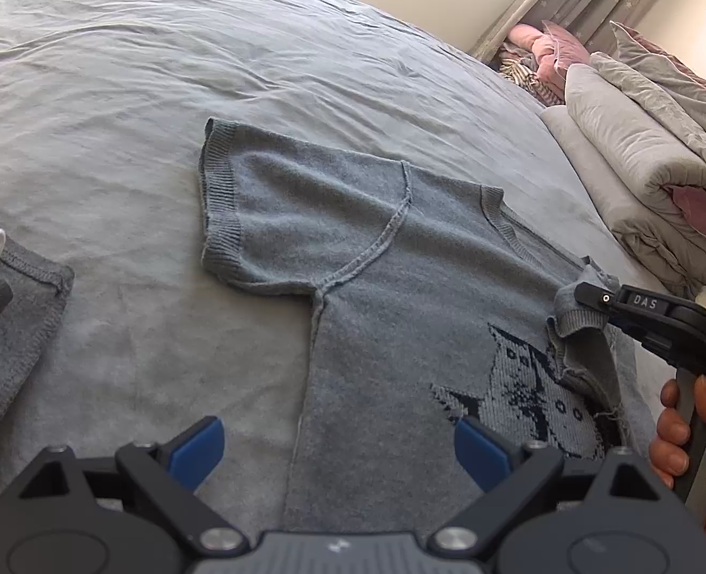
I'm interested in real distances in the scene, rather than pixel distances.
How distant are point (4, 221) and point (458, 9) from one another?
2.429m

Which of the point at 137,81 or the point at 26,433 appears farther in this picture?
the point at 137,81

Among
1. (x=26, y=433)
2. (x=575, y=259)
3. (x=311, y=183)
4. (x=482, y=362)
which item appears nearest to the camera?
(x=26, y=433)

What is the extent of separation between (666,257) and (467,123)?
491 millimetres

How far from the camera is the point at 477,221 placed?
0.370 meters

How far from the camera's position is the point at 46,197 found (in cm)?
18.5

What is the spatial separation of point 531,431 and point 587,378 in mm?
94

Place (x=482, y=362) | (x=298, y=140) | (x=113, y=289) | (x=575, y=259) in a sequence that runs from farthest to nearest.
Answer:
(x=575, y=259)
(x=298, y=140)
(x=482, y=362)
(x=113, y=289)

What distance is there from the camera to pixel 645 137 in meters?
0.617

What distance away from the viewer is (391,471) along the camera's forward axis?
0.578ft

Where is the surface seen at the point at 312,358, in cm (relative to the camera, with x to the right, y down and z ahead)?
(-2.0, 3.5, 19.5)

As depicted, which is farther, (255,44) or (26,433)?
(255,44)

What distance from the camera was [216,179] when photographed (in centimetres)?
24.5

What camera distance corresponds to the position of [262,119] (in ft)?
1.066

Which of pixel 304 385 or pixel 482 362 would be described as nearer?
pixel 304 385

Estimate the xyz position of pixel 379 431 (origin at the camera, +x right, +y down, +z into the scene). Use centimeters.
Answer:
(1.4, 7.0, 18.7)

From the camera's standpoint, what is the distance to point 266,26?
53.5 centimetres

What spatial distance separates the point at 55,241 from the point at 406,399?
0.211m

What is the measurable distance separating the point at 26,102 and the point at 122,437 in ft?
0.970

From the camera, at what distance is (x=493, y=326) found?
0.922 ft

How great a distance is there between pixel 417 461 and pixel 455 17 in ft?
7.969

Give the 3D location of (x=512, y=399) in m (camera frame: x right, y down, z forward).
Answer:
(0.106, 0.072, 0.243)

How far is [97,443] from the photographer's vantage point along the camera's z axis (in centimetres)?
12.9
